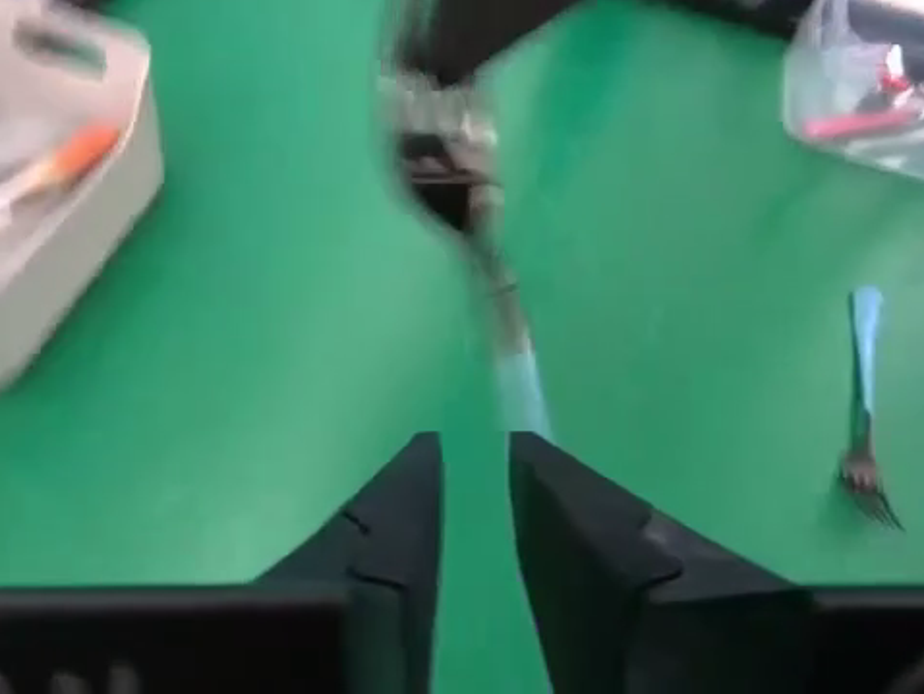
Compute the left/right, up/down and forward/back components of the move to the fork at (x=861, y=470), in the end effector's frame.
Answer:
The gripper should go 23.5 cm to the right, 12.4 cm down and 20.5 cm forward.
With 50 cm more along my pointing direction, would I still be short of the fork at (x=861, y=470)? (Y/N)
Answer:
N
